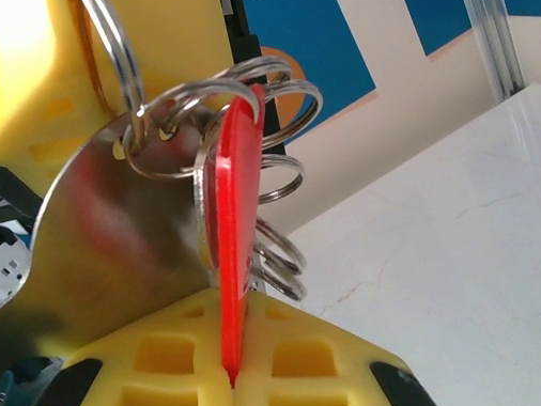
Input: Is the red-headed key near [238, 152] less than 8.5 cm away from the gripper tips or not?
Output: yes
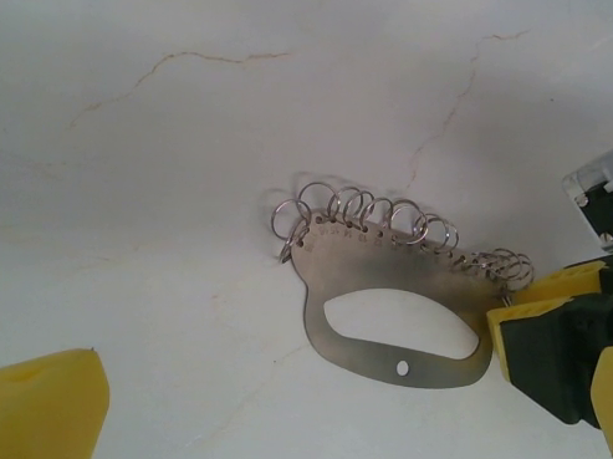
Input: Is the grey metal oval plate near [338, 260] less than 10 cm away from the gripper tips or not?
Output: no
